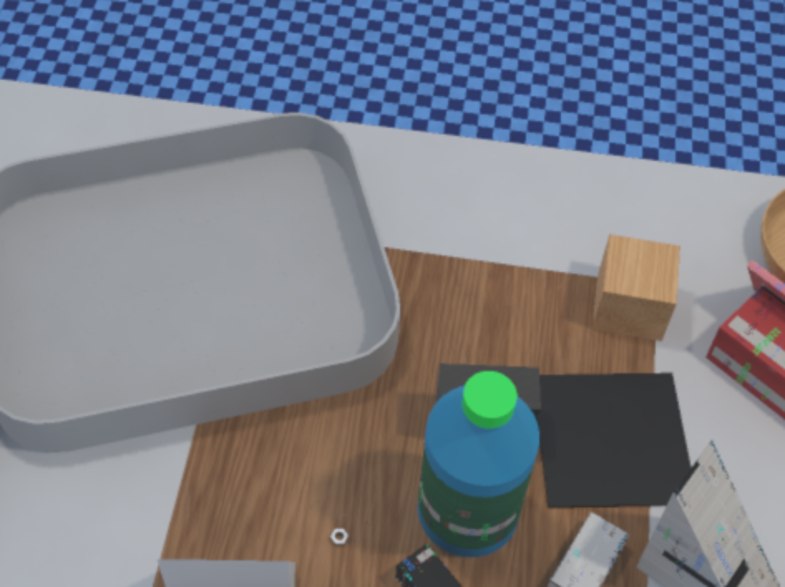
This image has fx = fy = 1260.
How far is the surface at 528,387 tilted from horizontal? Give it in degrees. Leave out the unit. 0
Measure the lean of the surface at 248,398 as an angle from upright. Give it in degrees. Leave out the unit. 0
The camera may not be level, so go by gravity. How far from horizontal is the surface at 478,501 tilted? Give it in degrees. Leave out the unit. 90
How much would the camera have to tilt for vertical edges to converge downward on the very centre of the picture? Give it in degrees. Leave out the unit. 33
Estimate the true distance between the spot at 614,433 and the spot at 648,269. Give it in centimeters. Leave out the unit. 11.9
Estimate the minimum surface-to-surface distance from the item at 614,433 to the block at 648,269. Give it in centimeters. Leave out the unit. 2.7
